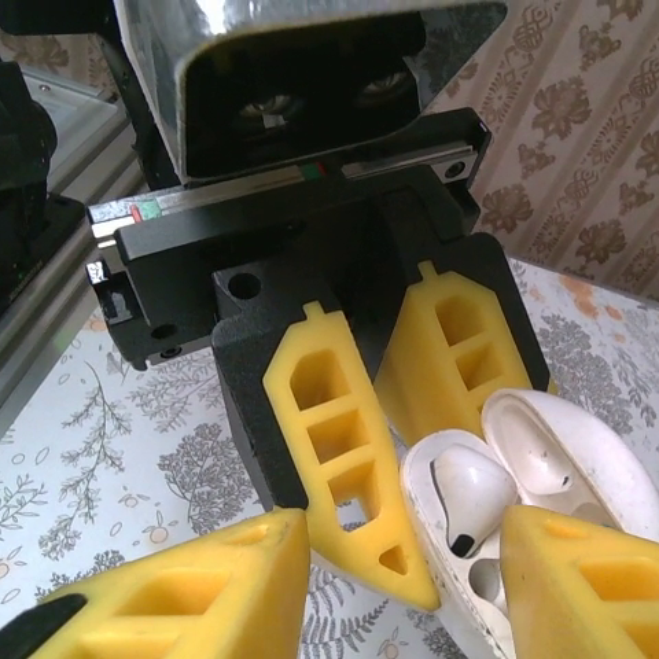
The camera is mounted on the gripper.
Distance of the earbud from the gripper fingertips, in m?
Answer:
0.013m
